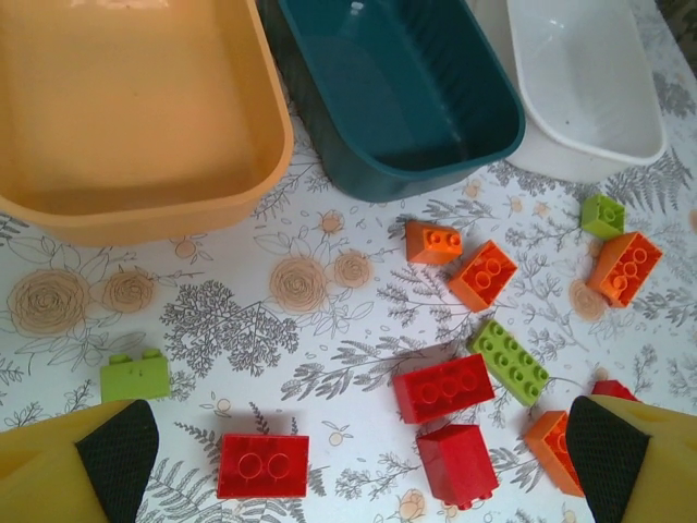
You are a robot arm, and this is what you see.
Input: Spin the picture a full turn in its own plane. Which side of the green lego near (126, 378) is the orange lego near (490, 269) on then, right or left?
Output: right
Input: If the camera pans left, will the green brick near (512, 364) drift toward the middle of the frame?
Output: no
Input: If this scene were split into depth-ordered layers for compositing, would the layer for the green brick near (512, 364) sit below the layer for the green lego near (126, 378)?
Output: yes
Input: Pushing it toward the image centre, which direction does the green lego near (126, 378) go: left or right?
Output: right
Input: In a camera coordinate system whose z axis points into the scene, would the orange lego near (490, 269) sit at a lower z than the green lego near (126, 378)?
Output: no
